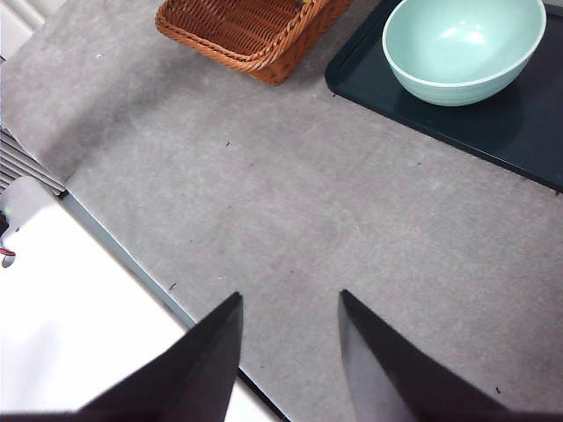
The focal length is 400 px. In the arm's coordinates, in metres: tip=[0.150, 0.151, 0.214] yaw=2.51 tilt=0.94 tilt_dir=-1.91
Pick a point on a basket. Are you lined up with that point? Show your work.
Basket: pixel (260, 39)
Where the gripper would land if lowered vertically: (386, 378)
Gap right in the picture ≈ -0.099 m
Gap up in the picture ≈ 0.370 m
Picture right, in the arm's axes = (cos(yaw), sin(yaw)) = (cos(2.51), sin(2.51)) = (-0.807, 0.590)
Picture up, in the arm's axes = (-sin(yaw), cos(yaw)) = (-0.590, -0.807)
Move = gap right × picture right + gap up × picture up = -0.099 × (-0.807, 0.590) + 0.370 × (-0.590, -0.807) = (-0.138, -0.357) m
New position = tip + move = (0.150, 0.151) + (-0.138, -0.357) = (0.012, -0.206) m
Distance to move = √((-0.138)² + (-0.357)²) = 0.383 m
Lined up (within 0.02 m)? 0.383 ≥ 0.02, so no
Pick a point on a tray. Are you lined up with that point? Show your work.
Tray: pixel (513, 129)
Where the gripper would land if lowered vertically: (386, 378)
Gap right in the picture ≈ 0.124 m
Gap up in the picture ≈ 0.184 m
Picture right, in the arm's axes = (cos(yaw), sin(yaw)) = (cos(2.51), sin(2.51)) = (-0.807, 0.590)
Picture up, in the arm's axes = (-sin(yaw), cos(yaw)) = (-0.590, -0.807)
Move = gap right × picture right + gap up × picture up = 0.124 × (-0.807, 0.590) + 0.184 × (-0.590, -0.807) = (-0.209, -0.075) m
New position = tip + move = (0.150, 0.151) + (-0.209, -0.075) = (-0.059, 0.076) m
Distance to move = √((-0.209)² + (-0.075)²) = 0.222 m
Lined up (within 0.02 m)? 0.222 ≥ 0.02, so no
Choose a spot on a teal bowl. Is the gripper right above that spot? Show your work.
Teal bowl: pixel (454, 52)
Where the gripper would land if lowered vertically: (386, 378)
Gap right in the picture ≈ 0.096 m
Gap up in the picture ≈ 0.276 m
Picture right, in the arm's axes = (cos(yaw), sin(yaw)) = (cos(2.51), sin(2.51)) = (-0.807, 0.590)
Picture up, in the arm's axes = (-sin(yaw), cos(yaw)) = (-0.590, -0.807)
Move = gap right × picture right + gap up × picture up = 0.096 × (-0.807, 0.590) + 0.276 × (-0.590, -0.807) = (-0.240, -0.166) m
New position = tip + move = (0.150, 0.151) + (-0.240, -0.166) = (-0.090, -0.015) m
Distance to move = √((-0.240)² + (-0.166)²) = 0.292 m
Lined up (within 0.02 m)? 0.292 ≥ 0.02, so no
